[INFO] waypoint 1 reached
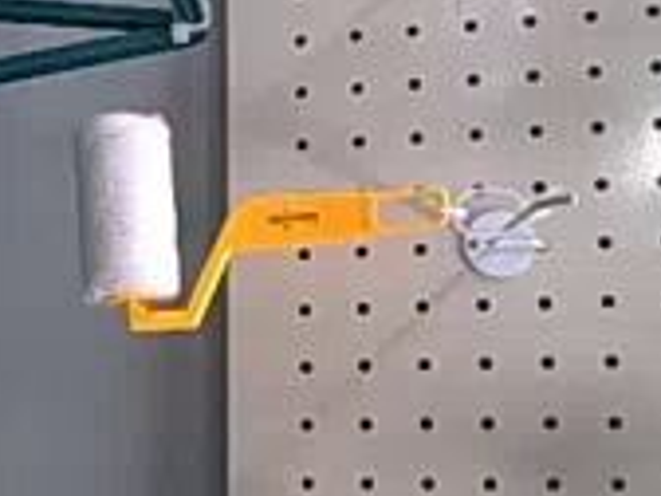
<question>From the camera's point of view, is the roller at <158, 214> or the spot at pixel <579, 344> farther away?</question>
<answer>spot at pixel <579, 344></answer>
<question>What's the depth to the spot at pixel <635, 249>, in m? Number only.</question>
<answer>0.442</answer>
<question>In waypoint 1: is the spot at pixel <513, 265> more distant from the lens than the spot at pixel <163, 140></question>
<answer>yes</answer>
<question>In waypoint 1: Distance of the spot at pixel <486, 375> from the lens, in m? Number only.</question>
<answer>0.429</answer>
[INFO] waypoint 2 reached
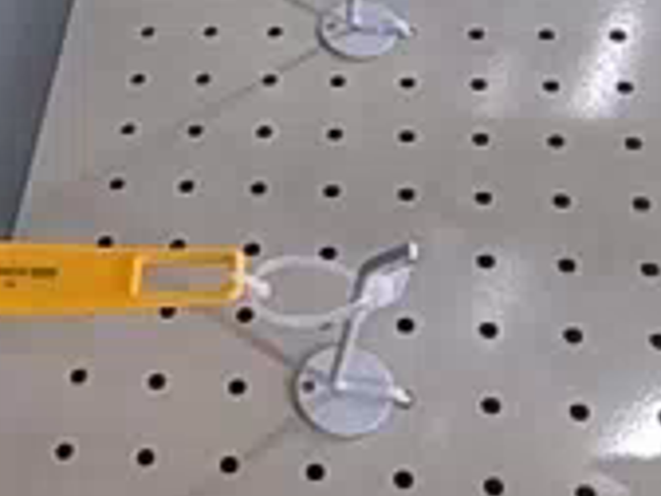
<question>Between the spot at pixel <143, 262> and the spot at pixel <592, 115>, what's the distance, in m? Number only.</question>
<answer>0.211</answer>
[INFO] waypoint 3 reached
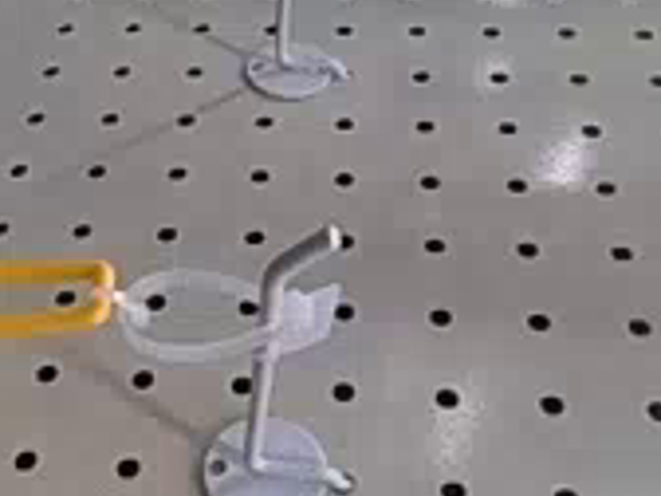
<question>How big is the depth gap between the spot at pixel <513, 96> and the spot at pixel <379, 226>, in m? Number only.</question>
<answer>0.050</answer>
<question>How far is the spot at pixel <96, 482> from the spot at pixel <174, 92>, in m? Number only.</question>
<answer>0.167</answer>
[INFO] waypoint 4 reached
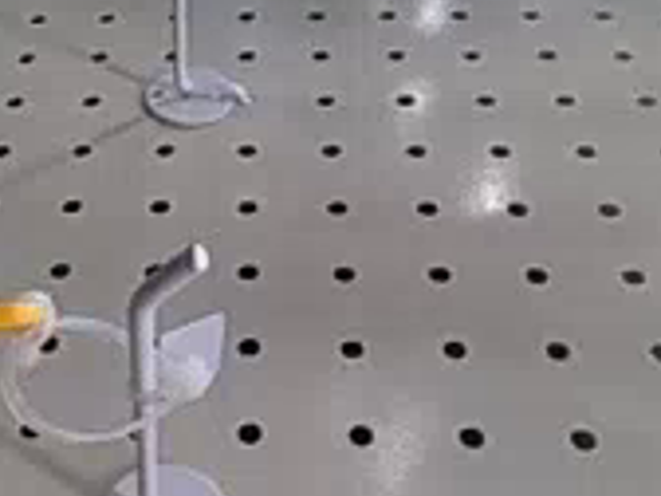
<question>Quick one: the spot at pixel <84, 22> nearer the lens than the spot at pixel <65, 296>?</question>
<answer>no</answer>
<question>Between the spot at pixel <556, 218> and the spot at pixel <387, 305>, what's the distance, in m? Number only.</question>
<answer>0.069</answer>
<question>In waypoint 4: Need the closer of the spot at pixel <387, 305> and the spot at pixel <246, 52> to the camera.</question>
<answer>spot at pixel <387, 305></answer>
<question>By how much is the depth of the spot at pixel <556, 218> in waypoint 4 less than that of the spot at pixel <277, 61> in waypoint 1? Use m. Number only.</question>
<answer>0.177</answer>
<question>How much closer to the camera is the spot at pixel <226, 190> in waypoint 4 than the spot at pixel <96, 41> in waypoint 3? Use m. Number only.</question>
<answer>0.065</answer>
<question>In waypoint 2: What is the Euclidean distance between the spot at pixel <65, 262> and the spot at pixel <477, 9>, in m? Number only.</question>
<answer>0.241</answer>
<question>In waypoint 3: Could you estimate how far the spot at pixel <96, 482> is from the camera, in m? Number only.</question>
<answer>0.219</answer>
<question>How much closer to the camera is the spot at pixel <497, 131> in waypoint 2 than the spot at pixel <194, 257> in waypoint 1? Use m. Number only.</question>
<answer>0.114</answer>
